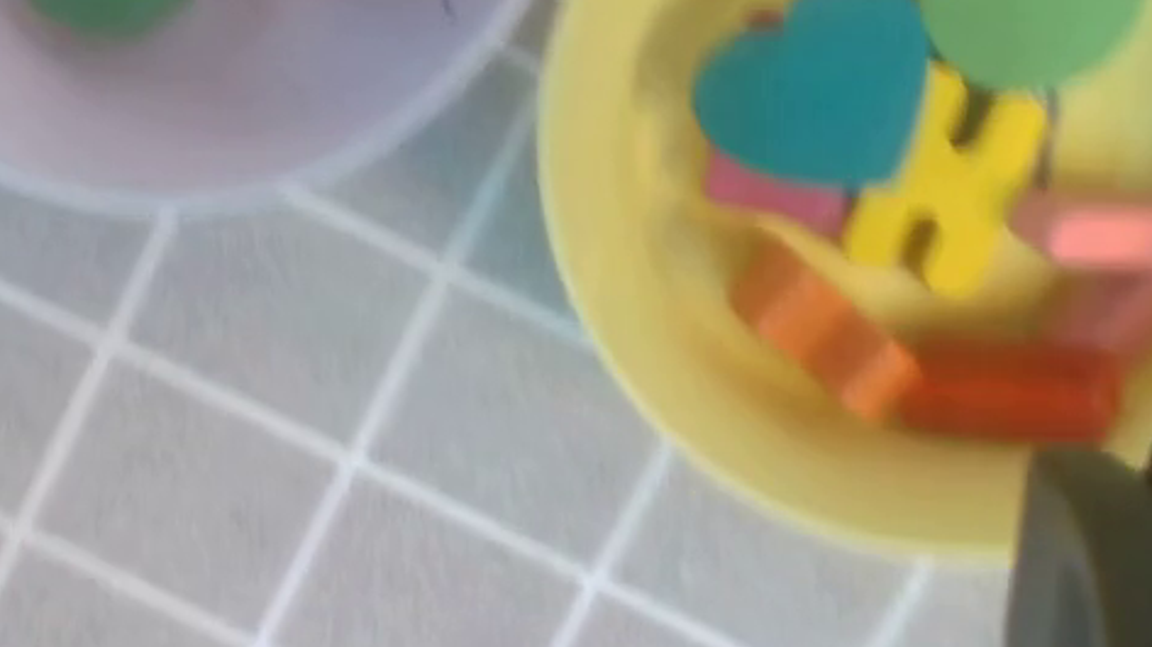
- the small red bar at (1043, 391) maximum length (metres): 0.031
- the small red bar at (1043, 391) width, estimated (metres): 0.016
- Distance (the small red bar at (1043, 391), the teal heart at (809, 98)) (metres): 0.057
